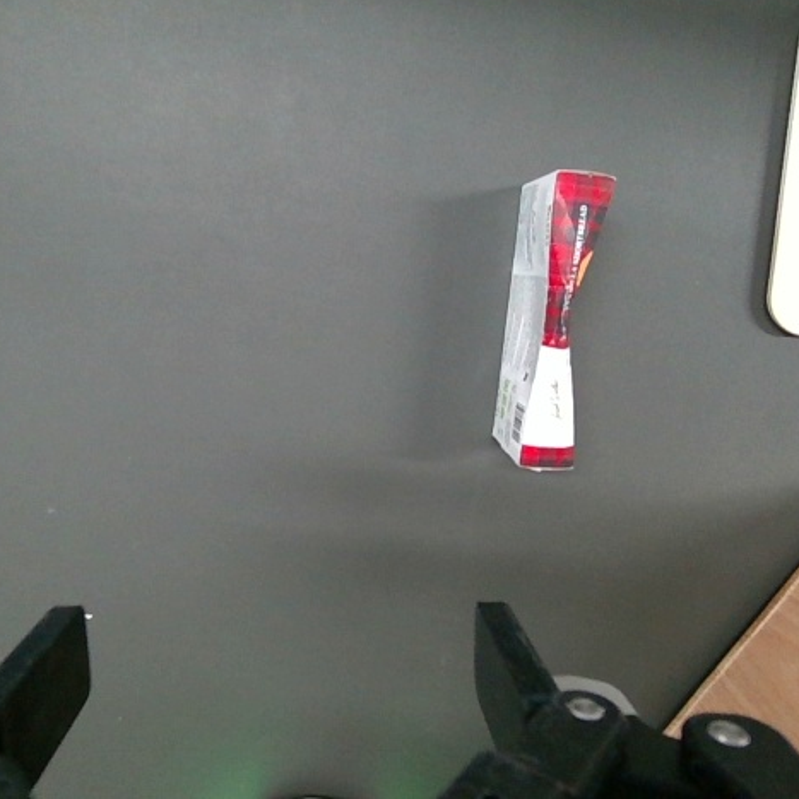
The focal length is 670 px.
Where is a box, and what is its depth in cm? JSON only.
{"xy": [565, 204], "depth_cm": 45.0}
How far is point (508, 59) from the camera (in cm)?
52.5
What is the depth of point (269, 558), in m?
0.611
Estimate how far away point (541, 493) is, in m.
0.596
